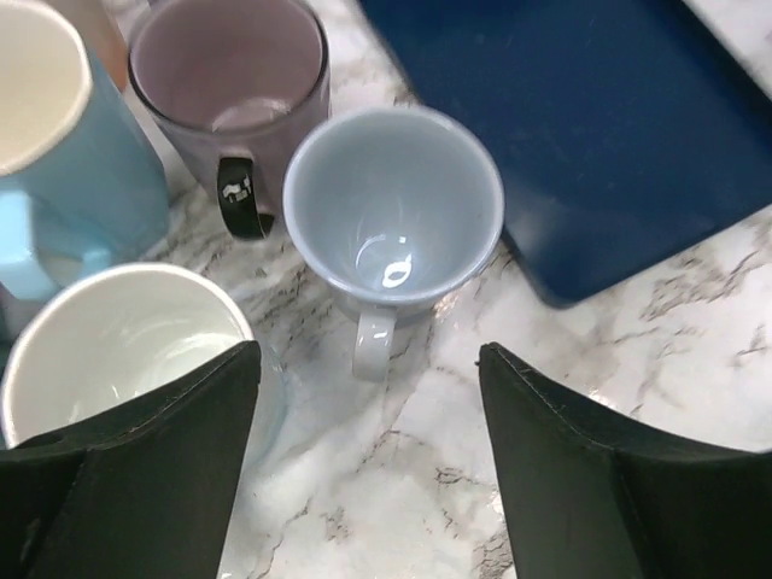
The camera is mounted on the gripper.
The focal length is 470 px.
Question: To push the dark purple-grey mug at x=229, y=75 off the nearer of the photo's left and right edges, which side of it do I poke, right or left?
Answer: Right

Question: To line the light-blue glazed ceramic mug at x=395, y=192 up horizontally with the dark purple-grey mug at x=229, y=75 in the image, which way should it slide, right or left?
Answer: Left

